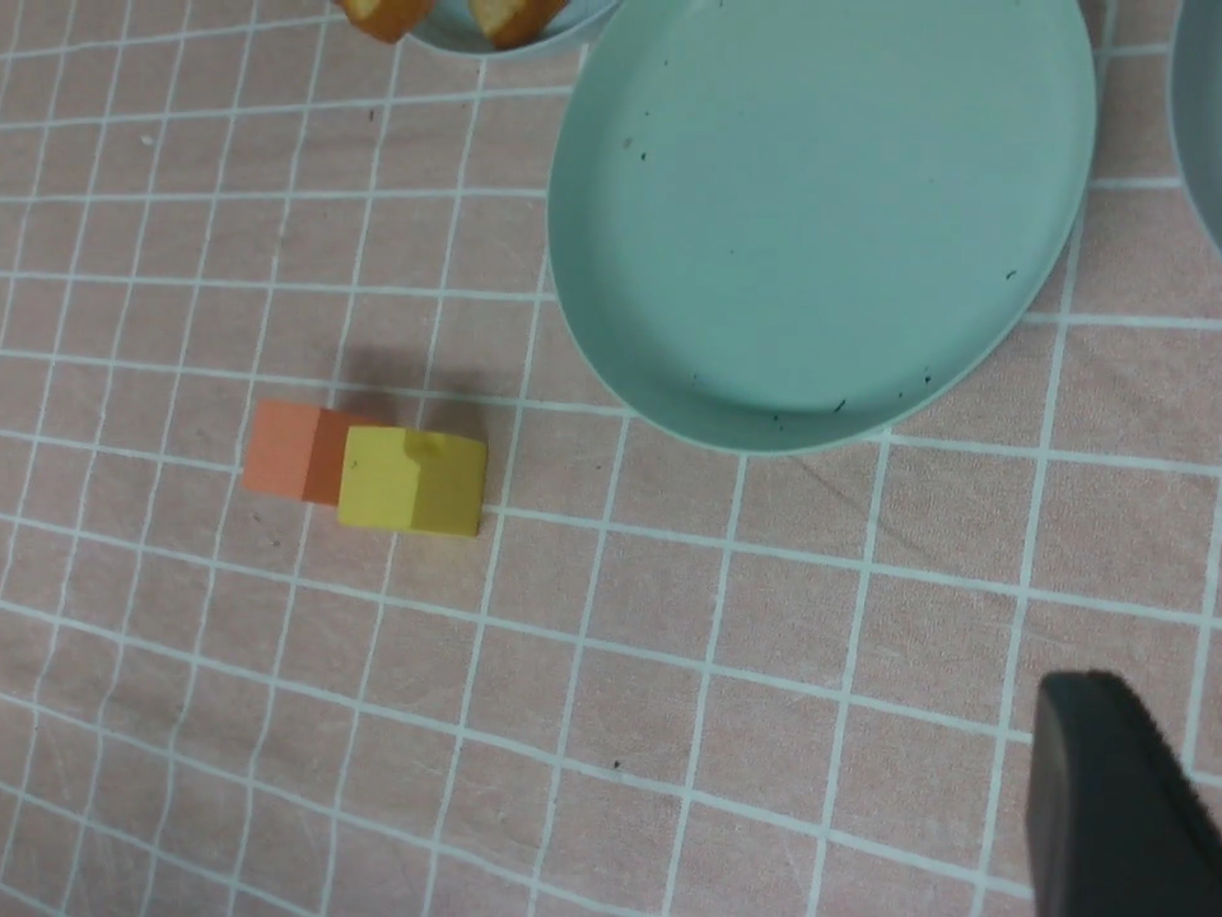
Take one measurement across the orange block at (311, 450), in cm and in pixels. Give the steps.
Physical size ≈ 3.4 cm
Edge pixels: (302, 499), (320, 408)
Apparent size = √((320 − 302)² + (499 − 408)²) = 93 px
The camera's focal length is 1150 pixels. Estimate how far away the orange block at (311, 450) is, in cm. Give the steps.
Depth = focal length × physical size ÷ apparent size = 1150 × 3.4 ÷ 93 = 42.0 cm
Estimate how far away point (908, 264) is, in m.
0.355
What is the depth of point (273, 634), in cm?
46.3
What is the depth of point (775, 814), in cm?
35.1
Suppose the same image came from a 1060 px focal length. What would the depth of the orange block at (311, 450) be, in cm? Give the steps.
Depth = focal length × physical size ÷ apparent size = 1060 × 3.4 ÷ 93 = 38.8 cm
